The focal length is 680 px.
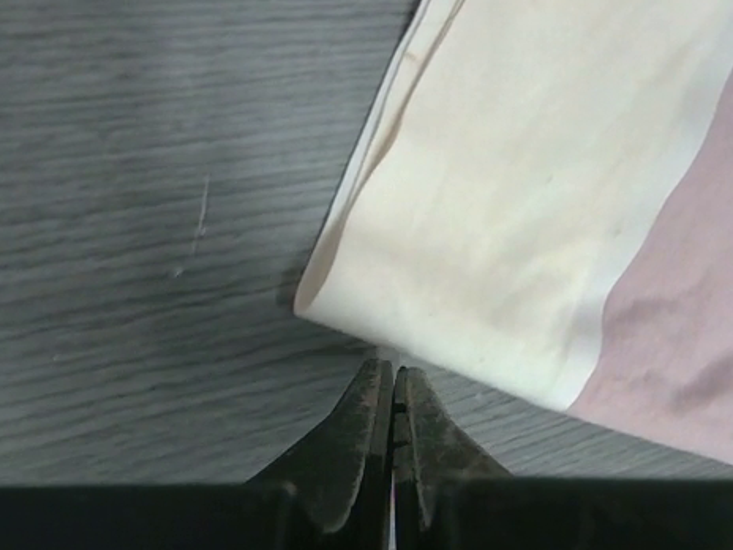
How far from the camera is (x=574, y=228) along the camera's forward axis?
16.6 centimetres

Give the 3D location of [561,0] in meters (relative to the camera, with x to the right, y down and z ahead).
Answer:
(0.043, -0.060, 0.149)

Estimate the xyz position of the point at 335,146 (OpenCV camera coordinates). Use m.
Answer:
(-0.006, -0.026, 0.140)

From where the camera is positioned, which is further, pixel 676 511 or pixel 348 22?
pixel 348 22

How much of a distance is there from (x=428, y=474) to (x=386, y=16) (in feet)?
0.307

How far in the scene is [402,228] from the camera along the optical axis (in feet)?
0.490

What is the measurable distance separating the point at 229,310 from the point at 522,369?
0.071m

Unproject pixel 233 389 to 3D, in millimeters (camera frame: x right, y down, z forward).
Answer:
(-28, 24, 145)

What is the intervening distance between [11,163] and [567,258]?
0.398ft

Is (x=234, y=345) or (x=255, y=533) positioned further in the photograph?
(x=234, y=345)

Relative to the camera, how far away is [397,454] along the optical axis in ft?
0.312

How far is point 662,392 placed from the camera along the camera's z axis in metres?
0.188

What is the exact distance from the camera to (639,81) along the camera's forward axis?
163mm

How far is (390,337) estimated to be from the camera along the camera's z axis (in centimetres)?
15.1

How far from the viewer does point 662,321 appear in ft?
0.603

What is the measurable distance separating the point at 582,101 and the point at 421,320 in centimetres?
6.4

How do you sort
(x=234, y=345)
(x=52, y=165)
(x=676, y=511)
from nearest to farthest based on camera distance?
(x=676, y=511)
(x=52, y=165)
(x=234, y=345)

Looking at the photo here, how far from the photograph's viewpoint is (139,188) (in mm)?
128

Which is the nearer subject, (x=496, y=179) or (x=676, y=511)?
(x=676, y=511)

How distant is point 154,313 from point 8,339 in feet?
0.083

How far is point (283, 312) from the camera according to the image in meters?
0.145

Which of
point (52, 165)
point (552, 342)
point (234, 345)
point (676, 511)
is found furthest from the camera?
point (552, 342)
